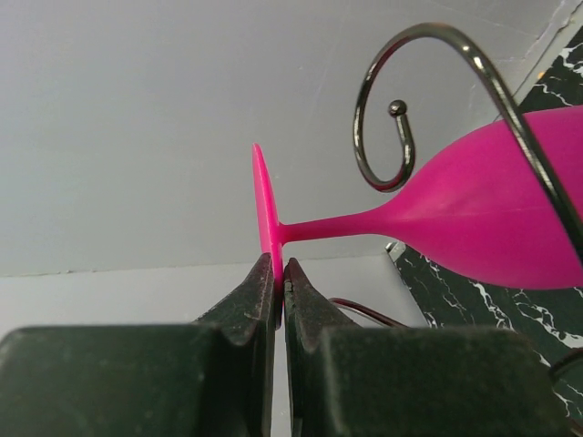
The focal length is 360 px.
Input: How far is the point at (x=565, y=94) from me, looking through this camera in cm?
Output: 37.2 centimeters
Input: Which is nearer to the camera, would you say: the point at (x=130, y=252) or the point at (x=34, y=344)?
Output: the point at (x=34, y=344)
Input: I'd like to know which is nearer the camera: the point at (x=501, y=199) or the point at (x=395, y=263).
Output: the point at (x=501, y=199)
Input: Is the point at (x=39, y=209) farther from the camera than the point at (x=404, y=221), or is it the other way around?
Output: the point at (x=39, y=209)
